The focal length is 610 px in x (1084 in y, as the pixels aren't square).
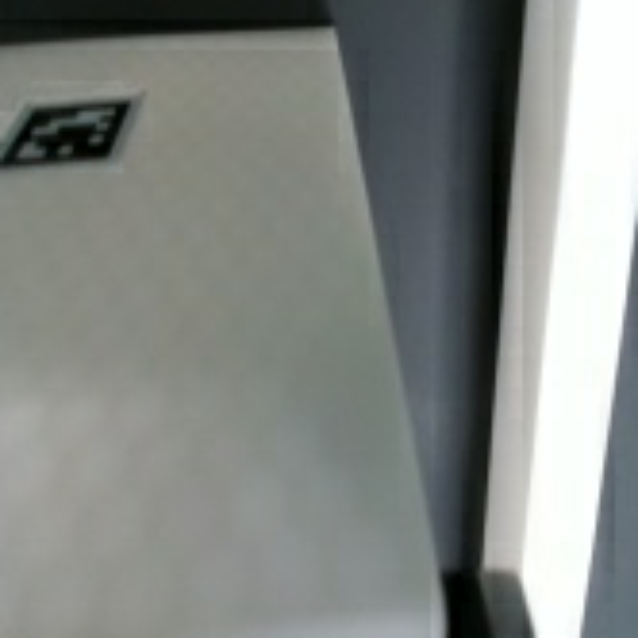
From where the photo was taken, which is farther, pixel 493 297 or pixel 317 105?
pixel 493 297

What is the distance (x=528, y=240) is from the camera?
6.45 inches

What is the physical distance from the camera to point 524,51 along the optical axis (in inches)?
6.46

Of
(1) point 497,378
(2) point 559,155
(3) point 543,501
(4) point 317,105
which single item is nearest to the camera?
(4) point 317,105

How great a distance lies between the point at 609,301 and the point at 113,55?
5.10 inches

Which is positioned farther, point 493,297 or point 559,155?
point 493,297

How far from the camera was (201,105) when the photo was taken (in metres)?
0.122

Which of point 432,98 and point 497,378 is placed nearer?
point 432,98

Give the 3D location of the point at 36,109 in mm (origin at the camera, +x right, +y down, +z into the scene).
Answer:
(-56, -23, 122)

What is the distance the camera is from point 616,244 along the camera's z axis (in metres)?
0.147

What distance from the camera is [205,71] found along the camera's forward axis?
0.132 m

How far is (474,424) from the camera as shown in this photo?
0.649ft

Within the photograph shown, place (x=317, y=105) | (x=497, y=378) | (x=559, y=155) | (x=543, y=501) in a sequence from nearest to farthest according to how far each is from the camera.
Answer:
(x=317, y=105)
(x=559, y=155)
(x=543, y=501)
(x=497, y=378)

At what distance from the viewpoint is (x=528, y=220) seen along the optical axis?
0.164 meters

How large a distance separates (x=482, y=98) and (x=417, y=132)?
19mm

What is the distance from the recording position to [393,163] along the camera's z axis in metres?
0.172

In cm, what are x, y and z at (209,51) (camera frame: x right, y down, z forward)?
(-2.8, -3.8, 15.4)

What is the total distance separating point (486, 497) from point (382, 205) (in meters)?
0.072

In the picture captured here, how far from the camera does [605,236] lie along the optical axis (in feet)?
0.480

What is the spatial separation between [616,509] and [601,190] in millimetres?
93

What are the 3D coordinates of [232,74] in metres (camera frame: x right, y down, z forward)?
(-0.019, -0.029, 0.130)

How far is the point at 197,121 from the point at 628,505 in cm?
17.0
